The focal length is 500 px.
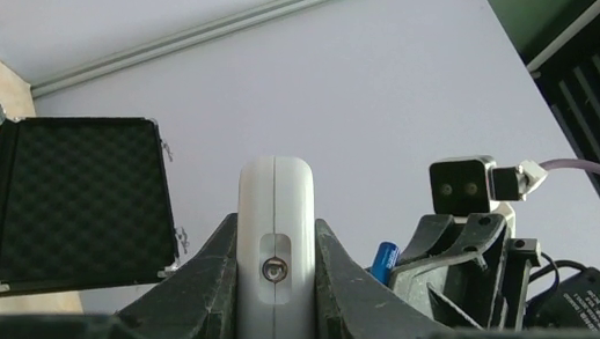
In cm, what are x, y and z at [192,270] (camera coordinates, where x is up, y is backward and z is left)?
(-2.1, -10.2, 2.2)

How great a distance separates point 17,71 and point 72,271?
54.3cm

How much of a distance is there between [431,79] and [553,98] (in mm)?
2004

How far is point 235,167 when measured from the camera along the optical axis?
37.64 inches

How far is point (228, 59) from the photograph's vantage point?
1014mm

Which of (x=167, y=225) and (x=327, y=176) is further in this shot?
(x=327, y=176)

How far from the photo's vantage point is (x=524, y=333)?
0.04 m

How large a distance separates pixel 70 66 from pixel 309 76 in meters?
0.47

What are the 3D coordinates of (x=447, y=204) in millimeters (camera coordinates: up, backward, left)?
(-25, -367, -106)

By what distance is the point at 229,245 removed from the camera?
0.12 meters

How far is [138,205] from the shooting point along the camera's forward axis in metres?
0.65

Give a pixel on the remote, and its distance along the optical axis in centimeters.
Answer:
[276, 269], 10.3 centimeters

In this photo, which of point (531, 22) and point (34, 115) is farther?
point (531, 22)

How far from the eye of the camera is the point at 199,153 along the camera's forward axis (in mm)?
963

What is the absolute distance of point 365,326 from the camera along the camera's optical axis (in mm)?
77

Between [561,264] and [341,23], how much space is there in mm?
765

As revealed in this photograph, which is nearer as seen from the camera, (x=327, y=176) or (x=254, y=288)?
(x=254, y=288)

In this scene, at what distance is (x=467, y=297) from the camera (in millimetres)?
294
